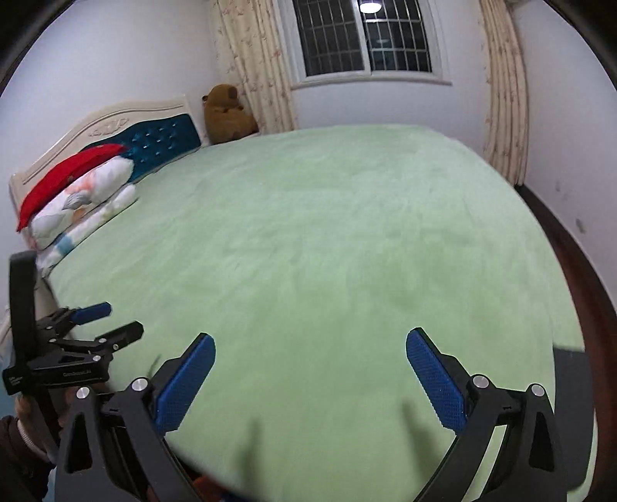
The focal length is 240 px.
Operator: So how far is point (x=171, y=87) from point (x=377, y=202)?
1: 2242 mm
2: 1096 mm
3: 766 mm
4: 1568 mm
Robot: 1
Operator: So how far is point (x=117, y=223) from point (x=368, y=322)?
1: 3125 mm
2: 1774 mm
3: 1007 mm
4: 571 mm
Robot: 3
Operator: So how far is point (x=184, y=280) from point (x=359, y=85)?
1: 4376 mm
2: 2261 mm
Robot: 2
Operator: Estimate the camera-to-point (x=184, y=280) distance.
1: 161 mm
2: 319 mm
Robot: 2
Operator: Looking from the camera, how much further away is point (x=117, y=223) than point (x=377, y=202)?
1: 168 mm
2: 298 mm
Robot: 2
